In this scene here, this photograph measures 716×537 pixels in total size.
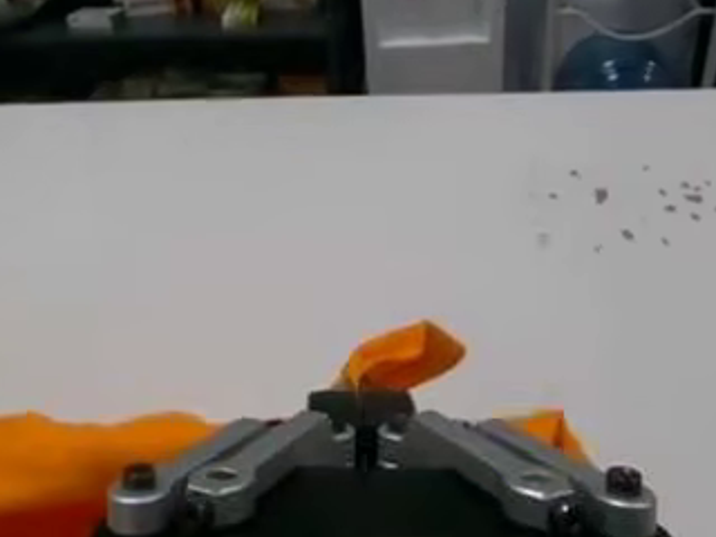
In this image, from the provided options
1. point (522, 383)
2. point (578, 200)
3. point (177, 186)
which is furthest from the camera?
point (177, 186)

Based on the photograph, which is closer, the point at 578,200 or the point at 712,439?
the point at 712,439

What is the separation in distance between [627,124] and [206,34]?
1339mm

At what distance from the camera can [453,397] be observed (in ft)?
1.199

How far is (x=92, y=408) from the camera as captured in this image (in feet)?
1.234

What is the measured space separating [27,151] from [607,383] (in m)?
0.487

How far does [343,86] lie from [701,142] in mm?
1475

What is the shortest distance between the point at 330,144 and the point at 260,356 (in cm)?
22.5

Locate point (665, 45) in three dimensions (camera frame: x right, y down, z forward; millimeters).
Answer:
(684, -497, 1658)

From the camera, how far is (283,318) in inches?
16.44

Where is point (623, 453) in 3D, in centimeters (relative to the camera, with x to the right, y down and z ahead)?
(11.5, 8.0, 33.4)

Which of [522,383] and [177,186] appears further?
[177,186]

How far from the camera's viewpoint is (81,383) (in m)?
0.389

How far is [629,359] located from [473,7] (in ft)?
4.235

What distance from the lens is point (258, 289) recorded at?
441 millimetres

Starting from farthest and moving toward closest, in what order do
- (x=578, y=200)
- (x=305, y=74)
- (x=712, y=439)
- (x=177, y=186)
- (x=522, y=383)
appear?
(x=305, y=74)
(x=177, y=186)
(x=578, y=200)
(x=522, y=383)
(x=712, y=439)

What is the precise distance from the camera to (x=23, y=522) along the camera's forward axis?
29.6 centimetres

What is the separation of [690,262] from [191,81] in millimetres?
1780

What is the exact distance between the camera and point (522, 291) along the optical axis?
1.385ft

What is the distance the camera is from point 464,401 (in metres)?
0.362

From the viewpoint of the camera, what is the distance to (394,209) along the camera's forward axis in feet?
1.619

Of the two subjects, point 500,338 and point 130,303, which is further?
point 130,303

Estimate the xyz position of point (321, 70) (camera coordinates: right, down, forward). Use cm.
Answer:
(-10.1, -53.2, 196.6)
